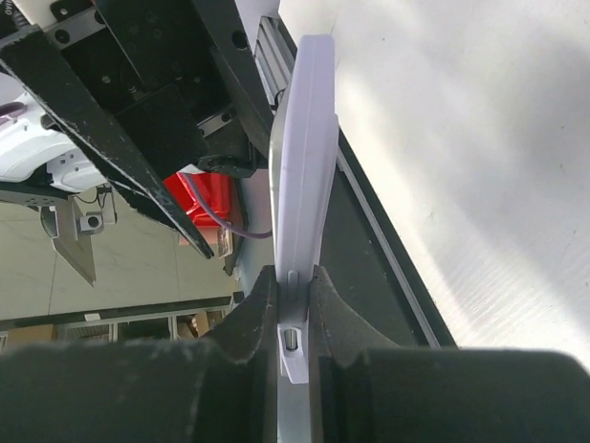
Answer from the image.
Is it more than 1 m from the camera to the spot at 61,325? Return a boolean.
true
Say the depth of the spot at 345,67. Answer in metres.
It's about 0.405 m away.
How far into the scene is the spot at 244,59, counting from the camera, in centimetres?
18.6 cm.
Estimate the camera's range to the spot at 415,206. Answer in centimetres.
Close to 30.2 cm.
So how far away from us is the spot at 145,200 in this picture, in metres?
Around 0.205 m.
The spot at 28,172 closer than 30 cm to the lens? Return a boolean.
false
